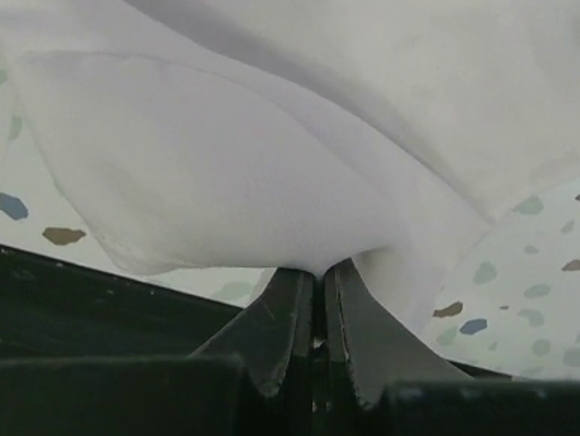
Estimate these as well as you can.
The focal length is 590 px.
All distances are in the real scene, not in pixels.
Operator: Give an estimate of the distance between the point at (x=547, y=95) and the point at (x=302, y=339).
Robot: about 20.2 cm
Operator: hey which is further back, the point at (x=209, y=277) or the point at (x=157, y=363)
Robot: the point at (x=209, y=277)
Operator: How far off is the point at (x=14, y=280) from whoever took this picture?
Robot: about 30.0 cm
